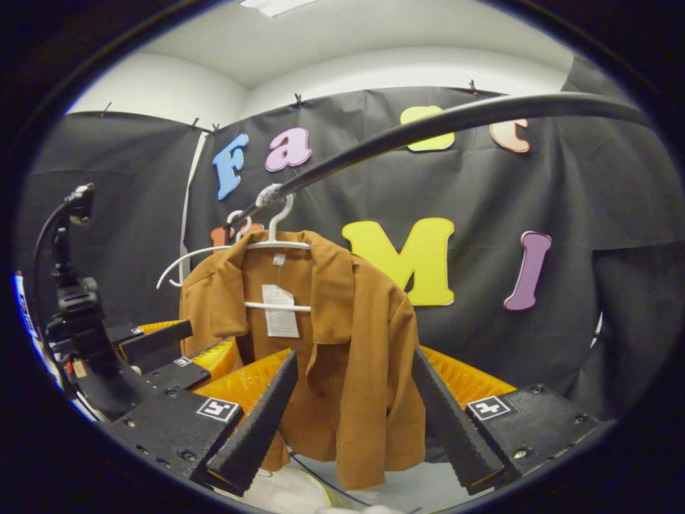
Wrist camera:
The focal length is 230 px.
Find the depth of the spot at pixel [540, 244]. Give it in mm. Its depth is about 519 millimeters.
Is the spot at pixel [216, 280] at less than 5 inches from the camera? Nope.
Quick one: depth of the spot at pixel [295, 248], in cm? The spot at pixel [295, 248] sits about 32 centimeters away.
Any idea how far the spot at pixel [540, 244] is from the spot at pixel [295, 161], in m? Roughly 0.94 meters in a straight line.
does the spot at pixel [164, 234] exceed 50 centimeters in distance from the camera Yep.
